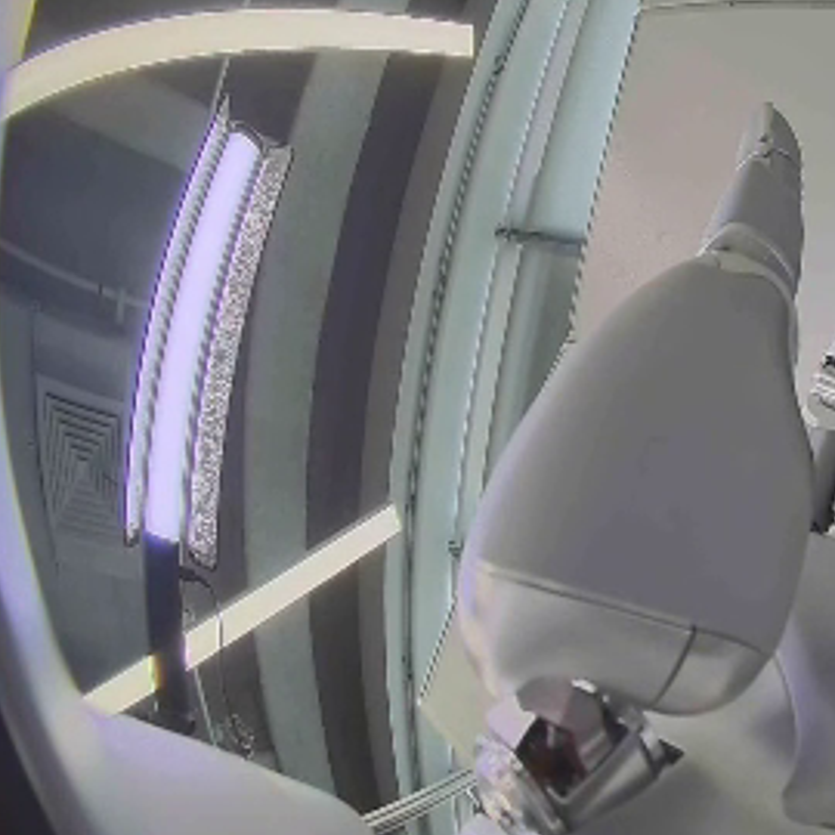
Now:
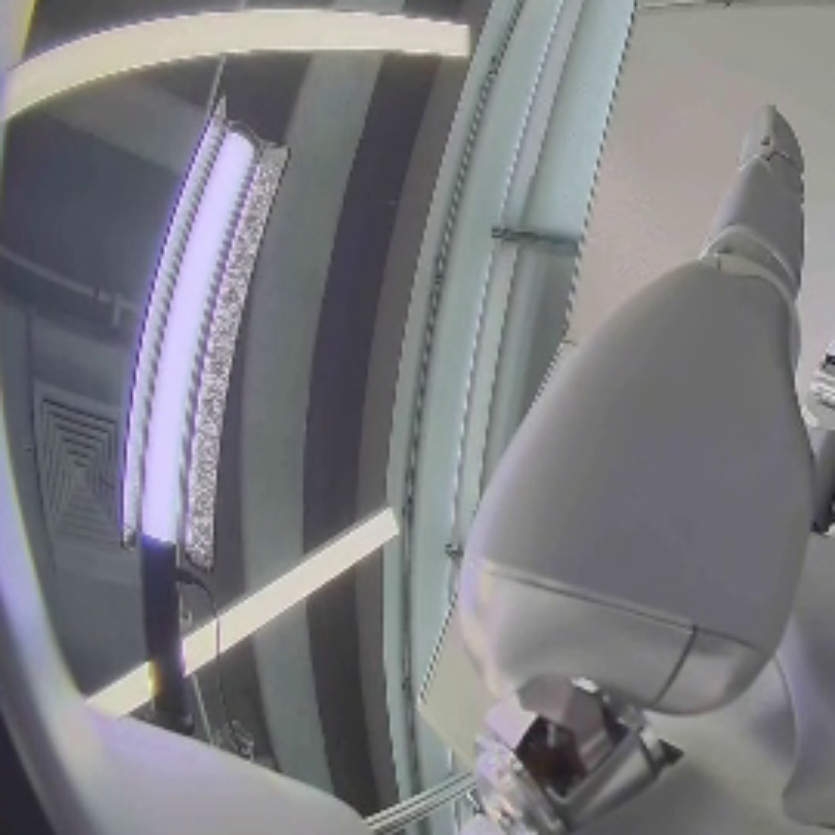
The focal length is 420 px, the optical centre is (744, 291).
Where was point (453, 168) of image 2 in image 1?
[457, 167]
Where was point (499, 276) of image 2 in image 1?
[502, 277]
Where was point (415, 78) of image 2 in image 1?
[420, 79]
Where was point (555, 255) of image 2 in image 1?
[558, 254]
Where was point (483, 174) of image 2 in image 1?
[487, 174]
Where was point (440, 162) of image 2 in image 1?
[444, 161]
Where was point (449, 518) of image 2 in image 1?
[452, 513]
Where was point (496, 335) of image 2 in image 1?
[499, 334]
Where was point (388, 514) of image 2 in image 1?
[390, 511]
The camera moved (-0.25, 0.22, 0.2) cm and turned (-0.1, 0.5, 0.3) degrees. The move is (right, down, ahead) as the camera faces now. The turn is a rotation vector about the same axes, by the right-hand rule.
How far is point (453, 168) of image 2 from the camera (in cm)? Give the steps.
In image 1: (457, 167)
Lens distortion: too large to triangulate
Estimated depth ≈ 168.2 cm
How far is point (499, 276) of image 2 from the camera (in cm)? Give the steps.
In image 1: (502, 277)
Lens distortion: too large to triangulate
Estimated depth ≈ 199.8 cm
